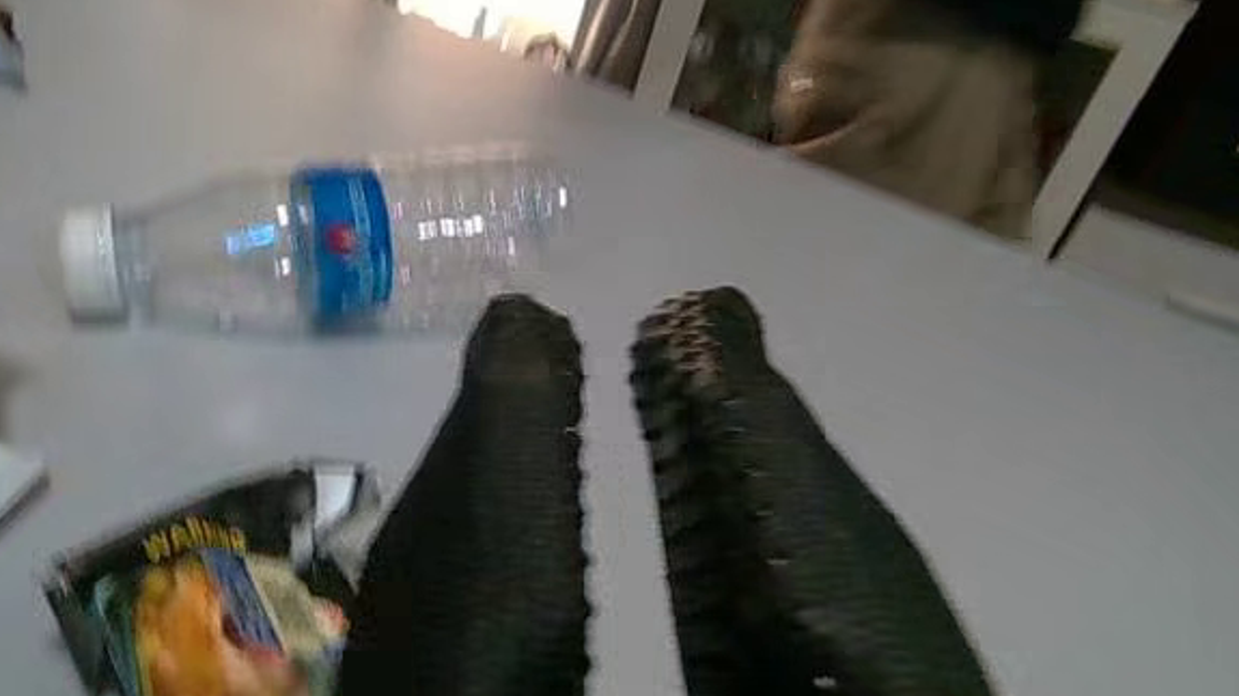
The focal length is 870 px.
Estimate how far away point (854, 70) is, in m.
0.873
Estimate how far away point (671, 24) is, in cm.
124.8
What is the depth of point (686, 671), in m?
0.070
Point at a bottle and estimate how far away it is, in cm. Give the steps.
Position in the image: (388, 244)
Opposite edges: (309, 166), (324, 331)
Span in the image = √((324 - 309)² + (331 - 166)²) = 166 px
True span ≈ 5.3 cm
Depth = focal length × true span / span in the image = 870 × 5.3 / 166 = 27.8 cm
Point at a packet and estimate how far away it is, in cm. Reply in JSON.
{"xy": [201, 615], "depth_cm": 15.0}
